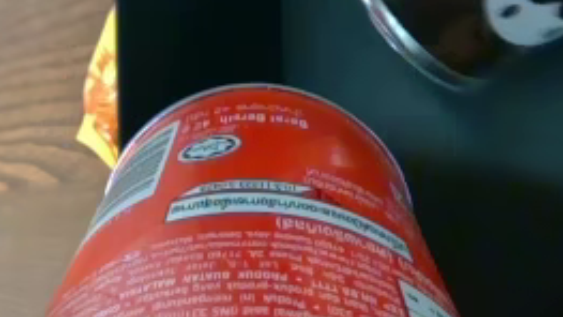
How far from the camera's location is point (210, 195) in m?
0.094

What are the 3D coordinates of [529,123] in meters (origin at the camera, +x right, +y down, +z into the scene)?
(0.070, -0.010, 0.203)

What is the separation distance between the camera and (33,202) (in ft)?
1.306

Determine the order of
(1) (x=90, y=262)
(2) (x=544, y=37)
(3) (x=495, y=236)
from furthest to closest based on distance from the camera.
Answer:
(3) (x=495, y=236) > (2) (x=544, y=37) > (1) (x=90, y=262)

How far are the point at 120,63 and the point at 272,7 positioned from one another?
0.234 feet

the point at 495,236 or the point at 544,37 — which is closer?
the point at 544,37

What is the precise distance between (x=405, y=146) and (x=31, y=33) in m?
0.251

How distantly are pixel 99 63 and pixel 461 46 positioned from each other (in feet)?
0.582

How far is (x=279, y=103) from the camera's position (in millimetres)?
124

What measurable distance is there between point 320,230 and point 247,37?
0.546ft

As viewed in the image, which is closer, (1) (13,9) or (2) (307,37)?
(2) (307,37)

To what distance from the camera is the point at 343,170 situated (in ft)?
0.353

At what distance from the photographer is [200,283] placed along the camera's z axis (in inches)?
3.02

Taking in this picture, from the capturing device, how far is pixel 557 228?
20.0cm

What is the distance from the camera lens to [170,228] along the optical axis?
8.8cm

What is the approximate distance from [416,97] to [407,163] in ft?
0.071

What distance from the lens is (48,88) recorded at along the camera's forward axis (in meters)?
0.378

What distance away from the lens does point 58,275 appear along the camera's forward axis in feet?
1.255

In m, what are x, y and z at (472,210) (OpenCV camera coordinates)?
(0.057, 0.016, 0.217)

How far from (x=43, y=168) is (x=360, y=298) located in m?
0.340

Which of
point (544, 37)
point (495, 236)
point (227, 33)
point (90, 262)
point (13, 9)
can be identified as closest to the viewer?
point (90, 262)

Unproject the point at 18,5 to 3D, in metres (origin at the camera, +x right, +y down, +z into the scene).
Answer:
(-0.155, -0.090, 0.397)

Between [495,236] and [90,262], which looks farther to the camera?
[495,236]
